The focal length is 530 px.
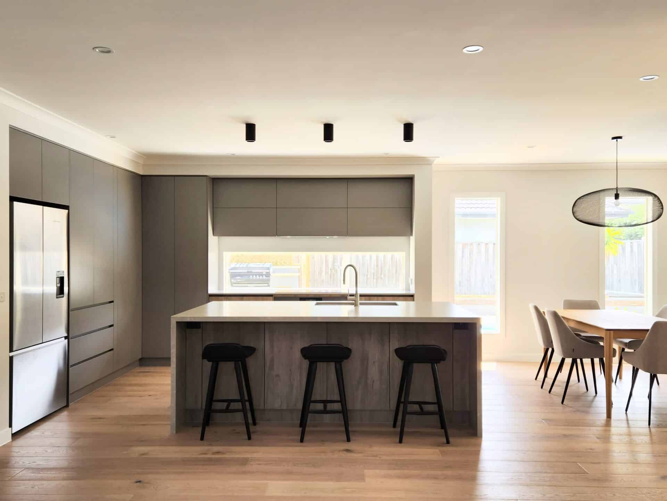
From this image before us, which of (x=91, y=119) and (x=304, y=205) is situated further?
(x=304, y=205)

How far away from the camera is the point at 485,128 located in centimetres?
500

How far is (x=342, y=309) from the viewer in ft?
14.2

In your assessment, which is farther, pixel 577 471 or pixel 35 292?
pixel 35 292

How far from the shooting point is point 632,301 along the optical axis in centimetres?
709

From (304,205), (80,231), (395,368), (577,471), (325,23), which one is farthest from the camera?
(304,205)

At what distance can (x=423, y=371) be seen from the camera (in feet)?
13.8

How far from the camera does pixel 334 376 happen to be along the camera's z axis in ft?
13.9

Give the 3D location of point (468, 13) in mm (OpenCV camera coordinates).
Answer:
(641, -1129, 2545)

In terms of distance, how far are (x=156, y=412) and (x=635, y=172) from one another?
648 centimetres

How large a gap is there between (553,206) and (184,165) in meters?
4.80

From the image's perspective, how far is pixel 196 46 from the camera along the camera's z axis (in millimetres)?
2961

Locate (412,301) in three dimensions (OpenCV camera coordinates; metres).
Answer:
(0.81, 0.52, 5.44)

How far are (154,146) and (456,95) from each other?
3494mm

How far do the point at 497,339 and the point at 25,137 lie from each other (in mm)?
5823

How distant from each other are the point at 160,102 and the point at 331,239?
347 centimetres

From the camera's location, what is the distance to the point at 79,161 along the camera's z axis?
5020mm

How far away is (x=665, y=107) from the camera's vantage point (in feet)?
14.0

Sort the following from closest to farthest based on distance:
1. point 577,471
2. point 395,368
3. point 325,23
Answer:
1. point 325,23
2. point 577,471
3. point 395,368

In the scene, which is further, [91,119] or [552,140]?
[552,140]

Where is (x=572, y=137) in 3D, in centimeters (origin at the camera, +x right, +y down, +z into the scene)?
(242, -114, 542)

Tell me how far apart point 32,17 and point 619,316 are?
5527mm

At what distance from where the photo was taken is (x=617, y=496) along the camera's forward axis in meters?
2.96
